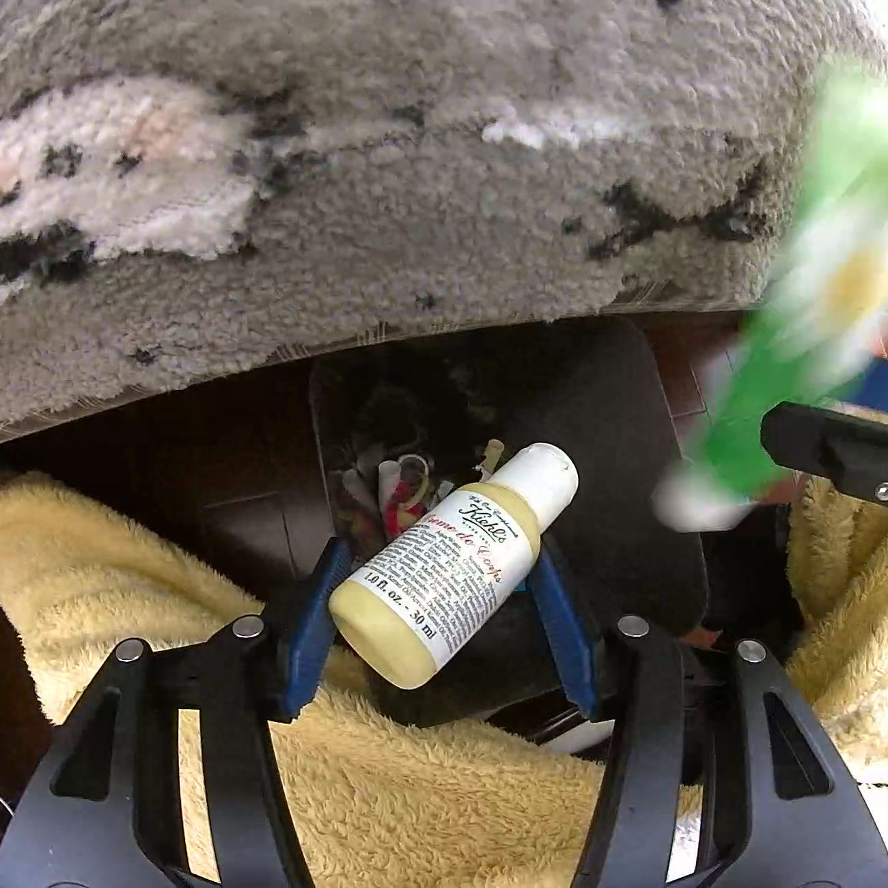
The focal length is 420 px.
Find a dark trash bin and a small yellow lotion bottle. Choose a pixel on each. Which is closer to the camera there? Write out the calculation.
Dark trash bin: at (634, 383), depth ≈ 21.9 cm
Small yellow lotion bottle: at (443, 581), depth ≈ 8.6 cm
Depths: 8.6 < 21.9
Answer: small yellow lotion bottle
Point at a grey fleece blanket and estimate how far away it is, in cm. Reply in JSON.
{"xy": [375, 205], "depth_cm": 9.4}
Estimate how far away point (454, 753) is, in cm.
15.0
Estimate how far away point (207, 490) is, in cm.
38.5
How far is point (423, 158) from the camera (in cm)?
8.3
